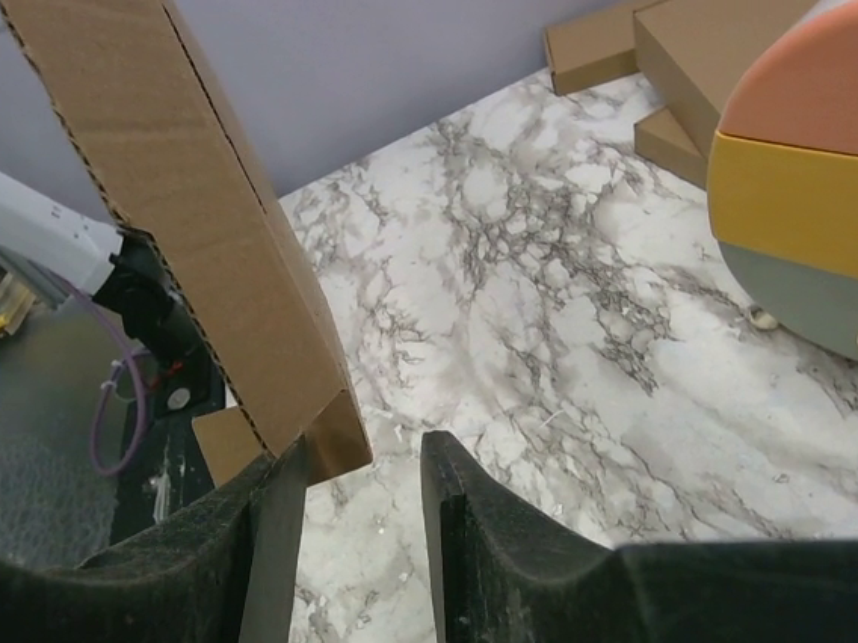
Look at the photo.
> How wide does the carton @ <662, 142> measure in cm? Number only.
4.1
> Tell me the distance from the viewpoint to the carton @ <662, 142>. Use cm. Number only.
58.8
